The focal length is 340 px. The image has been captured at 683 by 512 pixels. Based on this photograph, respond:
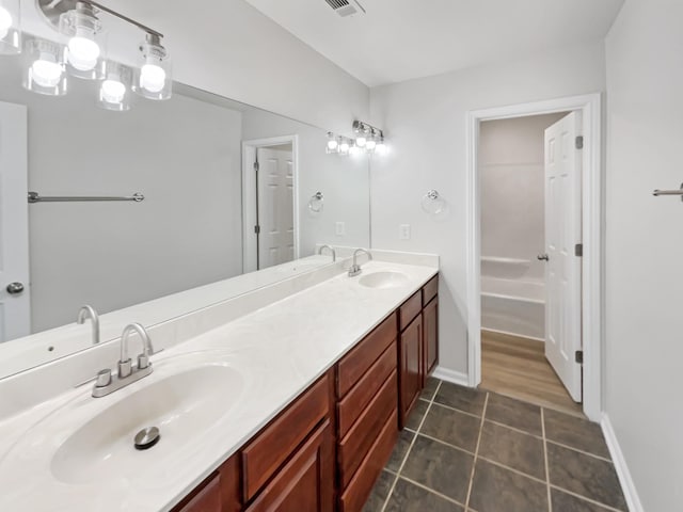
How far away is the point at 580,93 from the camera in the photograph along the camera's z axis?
2.02 m

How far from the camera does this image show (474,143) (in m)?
2.35

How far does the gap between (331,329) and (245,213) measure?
2.25 feet

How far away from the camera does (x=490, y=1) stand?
1.60 m

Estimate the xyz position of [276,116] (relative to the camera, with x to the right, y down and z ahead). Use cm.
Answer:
(-34, -74, 181)

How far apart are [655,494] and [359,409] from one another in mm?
1112

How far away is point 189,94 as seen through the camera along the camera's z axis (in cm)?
136

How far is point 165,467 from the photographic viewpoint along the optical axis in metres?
0.69

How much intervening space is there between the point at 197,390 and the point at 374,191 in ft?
6.73

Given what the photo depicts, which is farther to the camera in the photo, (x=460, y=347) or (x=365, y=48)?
(x=460, y=347)

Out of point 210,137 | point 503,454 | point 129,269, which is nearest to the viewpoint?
point 129,269

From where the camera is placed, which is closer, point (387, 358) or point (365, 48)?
point (387, 358)

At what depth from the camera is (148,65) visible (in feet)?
3.74

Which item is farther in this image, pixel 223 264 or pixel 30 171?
pixel 223 264

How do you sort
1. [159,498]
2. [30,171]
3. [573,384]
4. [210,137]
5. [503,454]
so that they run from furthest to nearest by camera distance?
[573,384] > [503,454] > [210,137] > [30,171] > [159,498]

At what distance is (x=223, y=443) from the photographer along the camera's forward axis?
764 millimetres

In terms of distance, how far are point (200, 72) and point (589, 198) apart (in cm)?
217

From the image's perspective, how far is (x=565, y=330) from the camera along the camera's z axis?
2.37m

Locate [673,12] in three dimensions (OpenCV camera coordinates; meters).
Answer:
(1.06, -0.77, 1.09)

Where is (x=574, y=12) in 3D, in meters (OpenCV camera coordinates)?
(1.15, -1.20, 1.69)

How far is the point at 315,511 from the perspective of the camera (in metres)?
1.10

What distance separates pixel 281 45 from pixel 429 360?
216cm

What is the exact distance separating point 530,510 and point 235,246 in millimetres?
1762
